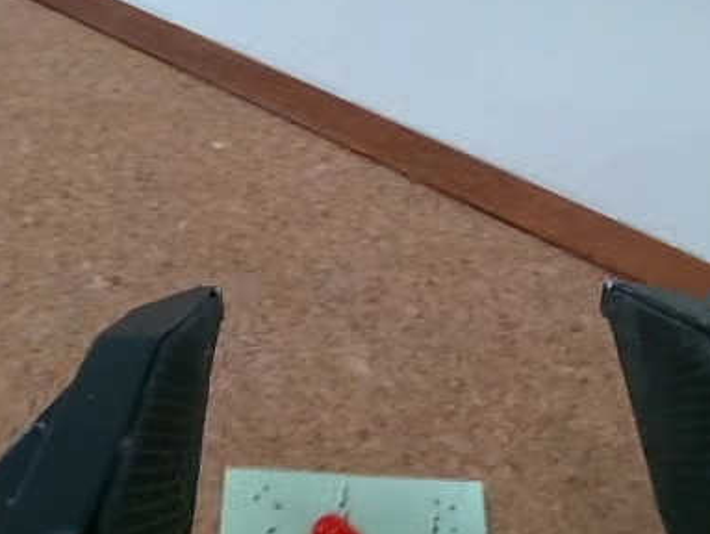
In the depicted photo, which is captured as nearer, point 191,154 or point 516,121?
point 191,154

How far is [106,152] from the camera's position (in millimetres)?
208

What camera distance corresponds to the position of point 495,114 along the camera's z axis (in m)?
0.238

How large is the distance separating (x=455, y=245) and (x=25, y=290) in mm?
109

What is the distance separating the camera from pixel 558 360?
17.3 centimetres

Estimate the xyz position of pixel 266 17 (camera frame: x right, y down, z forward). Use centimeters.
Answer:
(-3.3, -9.2, 26.6)

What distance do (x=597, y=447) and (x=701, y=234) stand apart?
3.30 inches

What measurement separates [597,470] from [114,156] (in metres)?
0.151

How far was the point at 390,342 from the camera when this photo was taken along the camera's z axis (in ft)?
0.567

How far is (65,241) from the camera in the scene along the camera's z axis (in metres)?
0.185

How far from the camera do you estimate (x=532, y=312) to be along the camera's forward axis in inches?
7.16

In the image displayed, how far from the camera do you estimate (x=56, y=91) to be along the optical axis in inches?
8.86

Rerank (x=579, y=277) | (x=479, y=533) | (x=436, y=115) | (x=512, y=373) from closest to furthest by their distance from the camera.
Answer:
(x=479, y=533) → (x=512, y=373) → (x=579, y=277) → (x=436, y=115)

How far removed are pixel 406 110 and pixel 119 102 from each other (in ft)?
0.298

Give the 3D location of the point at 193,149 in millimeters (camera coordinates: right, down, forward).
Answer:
(-47, -35, 212)

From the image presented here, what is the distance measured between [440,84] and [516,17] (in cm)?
6.1

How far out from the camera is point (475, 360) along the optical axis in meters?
0.171

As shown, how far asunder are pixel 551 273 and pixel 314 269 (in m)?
0.062

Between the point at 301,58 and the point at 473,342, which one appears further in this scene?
the point at 301,58

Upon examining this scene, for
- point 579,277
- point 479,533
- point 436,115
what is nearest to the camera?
point 479,533

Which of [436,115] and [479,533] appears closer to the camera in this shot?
[479,533]

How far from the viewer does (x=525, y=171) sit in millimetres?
222

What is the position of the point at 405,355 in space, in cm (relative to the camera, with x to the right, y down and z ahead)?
(1.2, 2.0, 17.1)
